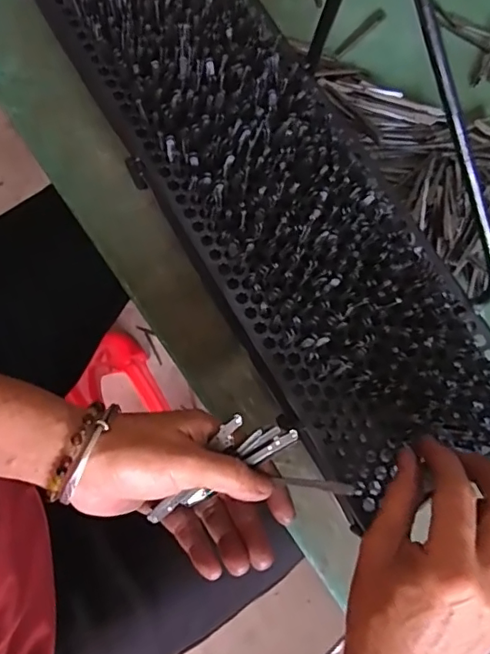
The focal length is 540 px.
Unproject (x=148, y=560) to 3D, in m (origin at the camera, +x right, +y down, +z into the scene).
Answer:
(-0.078, 0.182, 0.438)

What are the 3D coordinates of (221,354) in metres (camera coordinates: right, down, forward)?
(-0.019, 0.020, 0.414)

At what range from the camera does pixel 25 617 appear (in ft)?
1.170

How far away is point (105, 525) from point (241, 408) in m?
0.145

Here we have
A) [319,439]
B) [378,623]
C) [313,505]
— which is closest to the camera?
[378,623]

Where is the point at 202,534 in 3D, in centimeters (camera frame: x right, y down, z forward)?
(-2.7, 12.2, 33.2)

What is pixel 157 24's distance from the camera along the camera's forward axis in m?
0.364

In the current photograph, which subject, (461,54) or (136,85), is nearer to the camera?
(136,85)

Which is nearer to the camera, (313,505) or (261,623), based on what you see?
(313,505)

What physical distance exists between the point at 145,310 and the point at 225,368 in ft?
0.255

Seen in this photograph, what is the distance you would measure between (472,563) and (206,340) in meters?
0.222

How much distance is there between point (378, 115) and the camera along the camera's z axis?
0.452 m

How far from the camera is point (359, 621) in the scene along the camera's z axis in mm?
292

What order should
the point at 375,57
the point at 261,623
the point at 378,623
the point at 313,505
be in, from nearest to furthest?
the point at 378,623
the point at 313,505
the point at 375,57
the point at 261,623

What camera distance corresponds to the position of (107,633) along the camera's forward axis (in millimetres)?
415

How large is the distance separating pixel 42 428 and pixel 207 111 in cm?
23.1

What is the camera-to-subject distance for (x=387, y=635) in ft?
0.914

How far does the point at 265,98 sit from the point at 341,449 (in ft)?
0.804

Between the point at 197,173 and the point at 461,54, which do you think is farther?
the point at 461,54

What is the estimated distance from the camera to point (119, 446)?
0.941 ft

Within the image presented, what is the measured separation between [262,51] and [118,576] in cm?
40.9

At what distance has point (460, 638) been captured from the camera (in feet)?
0.888

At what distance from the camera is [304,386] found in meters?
0.358
